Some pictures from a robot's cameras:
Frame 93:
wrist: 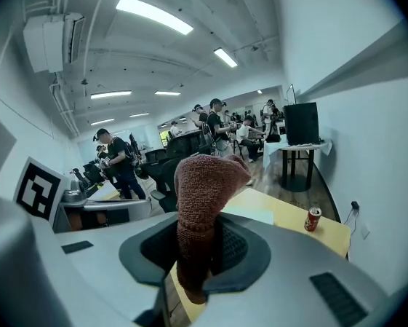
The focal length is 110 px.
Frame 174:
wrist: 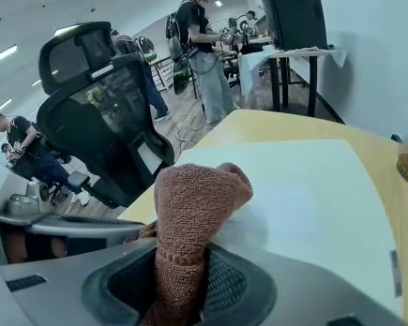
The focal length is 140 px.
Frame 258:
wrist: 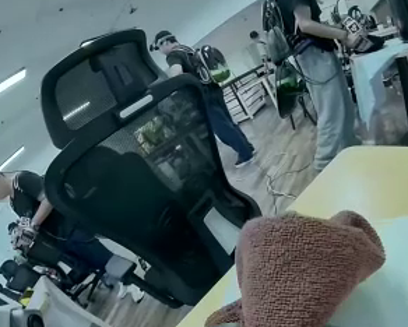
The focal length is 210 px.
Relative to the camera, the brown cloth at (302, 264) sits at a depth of 0.06 metres.
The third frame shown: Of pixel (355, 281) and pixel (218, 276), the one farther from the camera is pixel (218, 276).
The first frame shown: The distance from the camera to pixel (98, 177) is 1.97 metres.
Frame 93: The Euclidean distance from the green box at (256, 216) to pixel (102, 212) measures 0.50 metres.
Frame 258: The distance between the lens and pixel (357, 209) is 0.20 metres.
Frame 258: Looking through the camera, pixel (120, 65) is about 0.48 metres away.
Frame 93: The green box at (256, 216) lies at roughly 0.43 metres from the camera.
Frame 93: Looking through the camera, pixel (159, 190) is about 1.55 metres away.
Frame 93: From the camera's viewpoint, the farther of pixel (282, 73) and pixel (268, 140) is pixel (282, 73).
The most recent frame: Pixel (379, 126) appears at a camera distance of 1.57 metres.
